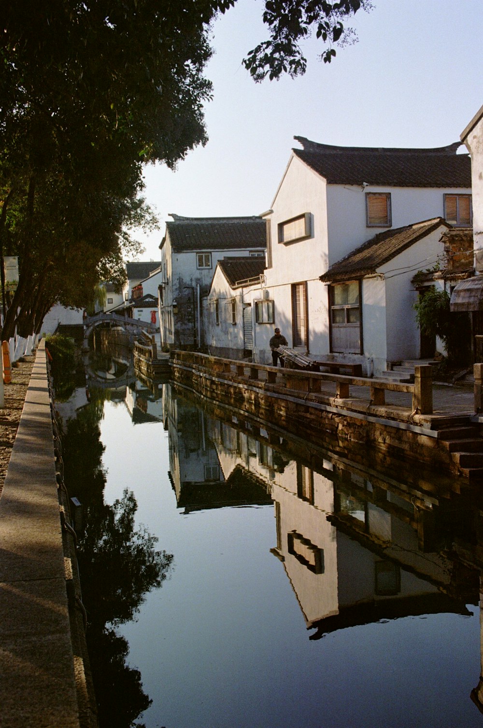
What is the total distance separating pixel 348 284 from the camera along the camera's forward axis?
18688 mm

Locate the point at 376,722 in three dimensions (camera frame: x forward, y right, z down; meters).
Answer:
(4.41, 0.92, 2.45)

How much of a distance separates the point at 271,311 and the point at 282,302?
1.12 meters

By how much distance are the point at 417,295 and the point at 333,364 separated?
2.97 m

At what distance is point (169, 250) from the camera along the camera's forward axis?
39938 mm

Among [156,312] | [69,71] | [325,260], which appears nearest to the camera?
[69,71]

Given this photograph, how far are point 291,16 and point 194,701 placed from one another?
6.68 meters

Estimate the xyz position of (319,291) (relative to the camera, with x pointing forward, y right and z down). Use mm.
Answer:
(20375, 2447, -2279)

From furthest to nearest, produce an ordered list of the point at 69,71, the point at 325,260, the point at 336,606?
the point at 325,260
the point at 69,71
the point at 336,606

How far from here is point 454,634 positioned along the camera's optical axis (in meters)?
5.72

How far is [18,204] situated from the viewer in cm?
1877

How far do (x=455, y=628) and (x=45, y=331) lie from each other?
64.0 m

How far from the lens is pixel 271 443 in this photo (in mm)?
14930

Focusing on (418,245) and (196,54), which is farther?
(418,245)

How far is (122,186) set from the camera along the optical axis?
1195cm

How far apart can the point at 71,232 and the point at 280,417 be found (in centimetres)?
707

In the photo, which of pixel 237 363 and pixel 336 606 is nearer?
pixel 336 606

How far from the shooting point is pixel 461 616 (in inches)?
239

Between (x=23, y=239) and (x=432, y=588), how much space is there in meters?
13.8

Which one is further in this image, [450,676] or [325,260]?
[325,260]

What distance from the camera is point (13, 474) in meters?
6.73

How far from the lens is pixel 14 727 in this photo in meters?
2.58

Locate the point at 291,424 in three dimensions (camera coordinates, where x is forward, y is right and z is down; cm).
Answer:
(1639, 127, 153)
